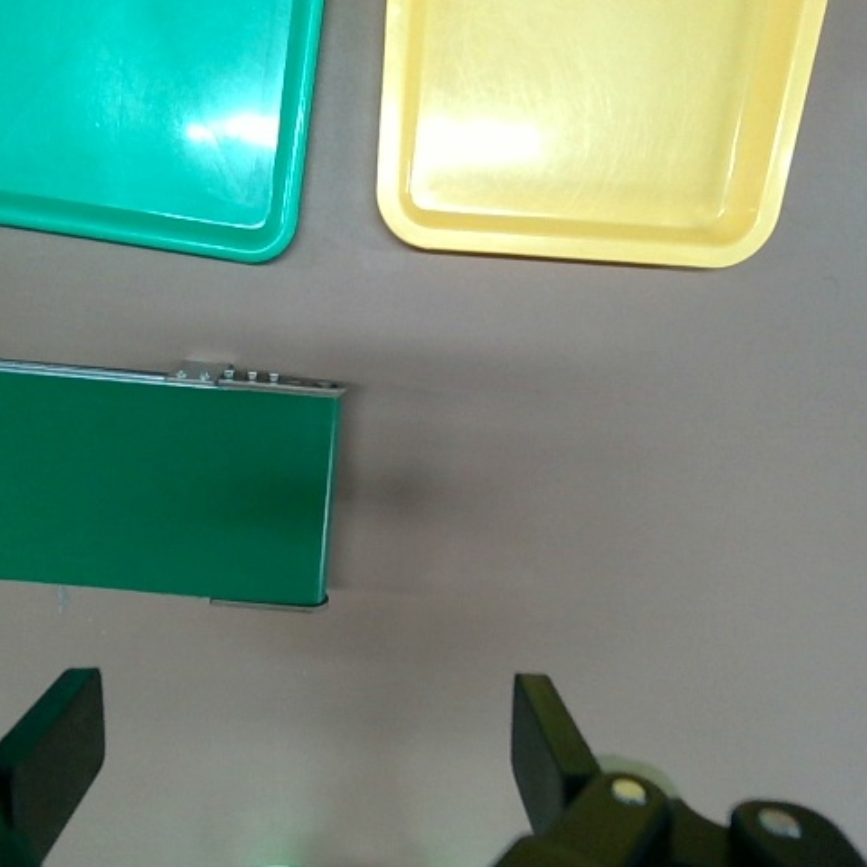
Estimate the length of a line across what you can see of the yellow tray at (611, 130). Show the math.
Real size ≈ 26.3 cm
Edges: (380, 133), (795, 133)
Size in the image = 795 - 380 = 415 px
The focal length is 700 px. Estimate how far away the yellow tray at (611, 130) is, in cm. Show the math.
Depth = focal length · real size / size in the image = 700 · 26.3 / 415 = 44.4 cm
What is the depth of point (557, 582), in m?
0.56
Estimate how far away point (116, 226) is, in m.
0.46
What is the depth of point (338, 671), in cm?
58.1
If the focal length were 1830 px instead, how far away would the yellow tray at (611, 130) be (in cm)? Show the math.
Depth = focal length · real size / size in the image = 1830 · 26.3 / 415 = 116.0 cm
